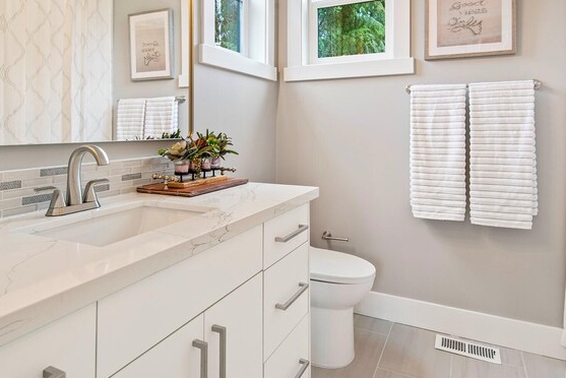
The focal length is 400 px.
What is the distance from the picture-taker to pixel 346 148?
2.36 meters

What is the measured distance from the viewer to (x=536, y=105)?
76.1 inches

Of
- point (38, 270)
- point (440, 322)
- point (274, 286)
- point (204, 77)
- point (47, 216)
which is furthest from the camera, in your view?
point (440, 322)

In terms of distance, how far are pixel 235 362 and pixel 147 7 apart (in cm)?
127

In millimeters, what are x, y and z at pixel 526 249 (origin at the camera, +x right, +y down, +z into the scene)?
(1208, 300, 2008)

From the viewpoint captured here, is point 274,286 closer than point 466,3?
Yes

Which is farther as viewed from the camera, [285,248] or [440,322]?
[440,322]

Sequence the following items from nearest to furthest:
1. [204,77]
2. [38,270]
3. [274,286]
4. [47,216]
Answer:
[38,270]
[47,216]
[274,286]
[204,77]

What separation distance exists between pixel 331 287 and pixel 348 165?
0.82 m

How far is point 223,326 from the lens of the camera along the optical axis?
940 millimetres

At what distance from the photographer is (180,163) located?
1.51m

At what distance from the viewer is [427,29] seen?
6.89 ft

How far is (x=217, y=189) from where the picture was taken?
149 cm

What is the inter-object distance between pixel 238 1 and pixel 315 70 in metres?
0.58

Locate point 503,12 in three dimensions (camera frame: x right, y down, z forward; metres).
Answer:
(1.05, -0.84, 1.94)

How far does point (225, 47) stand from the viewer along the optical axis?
6.88ft

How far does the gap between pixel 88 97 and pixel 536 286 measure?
216cm

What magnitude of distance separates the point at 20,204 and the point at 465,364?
1.94 meters

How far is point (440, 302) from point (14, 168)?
207cm

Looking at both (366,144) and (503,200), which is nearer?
(503,200)

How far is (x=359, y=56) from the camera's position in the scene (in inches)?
93.4

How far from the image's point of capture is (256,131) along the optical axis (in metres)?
2.30

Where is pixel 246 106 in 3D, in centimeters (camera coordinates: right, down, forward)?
(-20, -45, 217)
